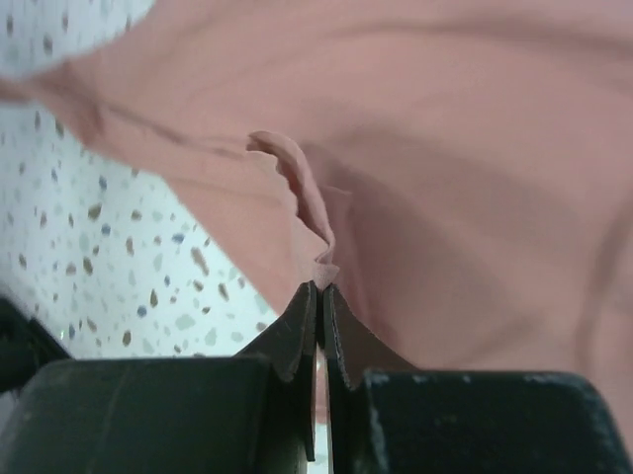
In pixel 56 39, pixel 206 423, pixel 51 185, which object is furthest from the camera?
pixel 51 185

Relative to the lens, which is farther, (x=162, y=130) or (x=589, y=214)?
(x=162, y=130)

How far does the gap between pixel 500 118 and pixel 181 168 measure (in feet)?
0.896

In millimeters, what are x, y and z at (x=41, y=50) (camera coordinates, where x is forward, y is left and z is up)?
(436, 321, 218)

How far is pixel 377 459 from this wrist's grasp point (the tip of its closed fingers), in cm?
11.8

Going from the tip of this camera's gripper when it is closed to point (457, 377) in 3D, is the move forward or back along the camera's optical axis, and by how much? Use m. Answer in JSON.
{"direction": "back", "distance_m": 0.117}

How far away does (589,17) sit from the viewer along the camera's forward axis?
224 mm

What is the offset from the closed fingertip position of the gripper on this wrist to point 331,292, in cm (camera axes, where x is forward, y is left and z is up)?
(-2.1, -0.4, 0.2)

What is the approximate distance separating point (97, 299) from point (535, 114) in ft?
1.559

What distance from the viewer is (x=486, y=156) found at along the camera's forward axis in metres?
0.258

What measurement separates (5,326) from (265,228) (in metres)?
0.444

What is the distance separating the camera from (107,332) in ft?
1.486

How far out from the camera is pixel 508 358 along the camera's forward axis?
26.9 cm

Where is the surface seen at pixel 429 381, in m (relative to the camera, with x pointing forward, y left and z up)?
(0.033, -0.009, -0.012)

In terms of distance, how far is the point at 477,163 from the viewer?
0.855 ft

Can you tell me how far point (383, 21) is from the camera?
0.274 meters

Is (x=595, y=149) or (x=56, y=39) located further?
(x=56, y=39)

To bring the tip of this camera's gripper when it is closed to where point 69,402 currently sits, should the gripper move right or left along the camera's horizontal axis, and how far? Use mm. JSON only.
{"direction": "left", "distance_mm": 19}

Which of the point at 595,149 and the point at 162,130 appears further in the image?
the point at 162,130

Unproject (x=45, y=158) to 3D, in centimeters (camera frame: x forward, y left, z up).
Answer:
(46.0, 33.4, 10.1)

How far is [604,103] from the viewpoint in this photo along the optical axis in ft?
0.743

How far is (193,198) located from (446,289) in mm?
243

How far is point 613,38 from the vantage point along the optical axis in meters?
0.221

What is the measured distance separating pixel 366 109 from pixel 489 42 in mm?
90

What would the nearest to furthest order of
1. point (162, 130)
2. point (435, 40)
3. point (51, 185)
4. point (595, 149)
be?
1. point (595, 149)
2. point (435, 40)
3. point (162, 130)
4. point (51, 185)

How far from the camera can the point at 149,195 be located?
1.292 ft

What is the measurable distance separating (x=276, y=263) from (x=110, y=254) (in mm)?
219
